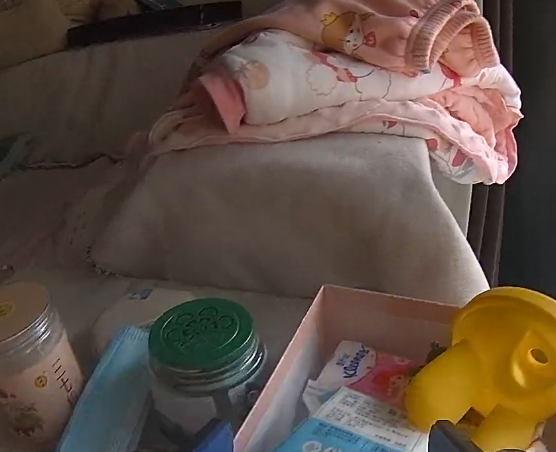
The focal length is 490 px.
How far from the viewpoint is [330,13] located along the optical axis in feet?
1.386

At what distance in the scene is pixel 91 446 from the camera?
27.3 cm

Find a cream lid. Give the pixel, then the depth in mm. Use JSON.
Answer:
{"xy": [5, 313], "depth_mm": 281}

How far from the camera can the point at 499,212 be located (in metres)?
0.774

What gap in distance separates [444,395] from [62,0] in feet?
3.879

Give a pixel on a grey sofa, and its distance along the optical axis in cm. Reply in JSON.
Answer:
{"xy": [296, 210], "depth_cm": 39.6}

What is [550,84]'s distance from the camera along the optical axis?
0.764 meters

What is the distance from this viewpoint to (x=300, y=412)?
30.8 cm

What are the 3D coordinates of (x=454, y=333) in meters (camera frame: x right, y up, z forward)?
(0.100, -0.059, 0.263)

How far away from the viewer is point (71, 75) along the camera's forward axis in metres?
1.047

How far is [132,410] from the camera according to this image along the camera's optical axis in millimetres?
299

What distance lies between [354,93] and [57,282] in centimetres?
35.8

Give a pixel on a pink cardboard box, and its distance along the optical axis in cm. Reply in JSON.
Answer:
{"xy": [296, 361], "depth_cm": 29.6}

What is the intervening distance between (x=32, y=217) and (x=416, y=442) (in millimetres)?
806

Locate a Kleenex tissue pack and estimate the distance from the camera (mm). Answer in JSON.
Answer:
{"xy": [355, 363], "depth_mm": 315}

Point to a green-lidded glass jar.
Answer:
(204, 363)

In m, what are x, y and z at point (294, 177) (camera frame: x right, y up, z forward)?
(0.013, 0.038, 0.388)

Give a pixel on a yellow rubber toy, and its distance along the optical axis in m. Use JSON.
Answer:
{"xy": [507, 376], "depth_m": 0.227}

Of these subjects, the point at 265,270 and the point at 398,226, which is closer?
the point at 398,226

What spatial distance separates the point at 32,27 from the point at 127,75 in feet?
0.973

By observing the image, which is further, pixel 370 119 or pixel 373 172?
pixel 370 119

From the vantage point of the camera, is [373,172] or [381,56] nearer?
[373,172]

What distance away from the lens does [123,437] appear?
0.284 m
